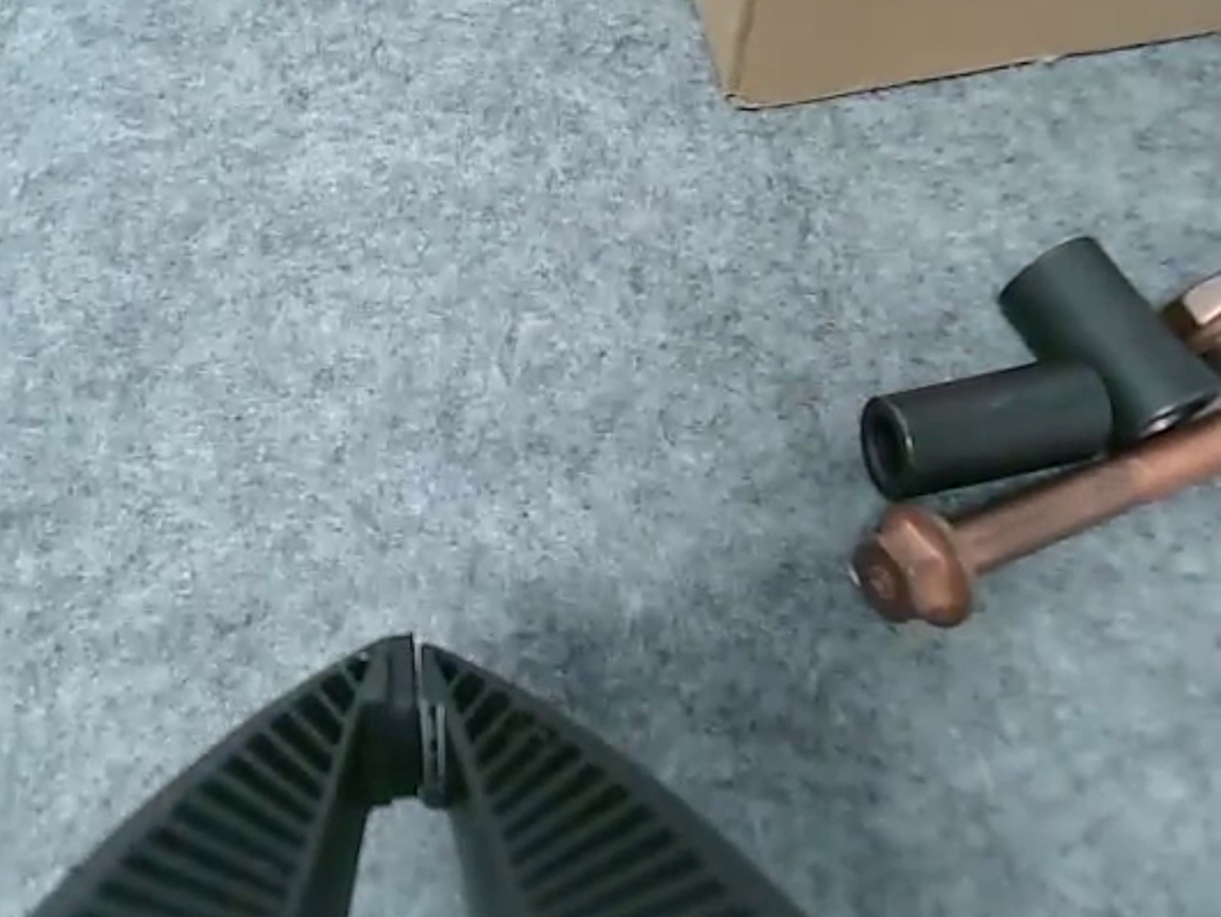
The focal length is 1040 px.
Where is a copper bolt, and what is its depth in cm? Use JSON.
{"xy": [922, 561], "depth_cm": 15.9}
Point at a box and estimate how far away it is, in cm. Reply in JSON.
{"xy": [814, 14], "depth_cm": 20.0}
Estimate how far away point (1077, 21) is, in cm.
21.0
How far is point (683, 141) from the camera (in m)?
0.215
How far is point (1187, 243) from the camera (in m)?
0.198
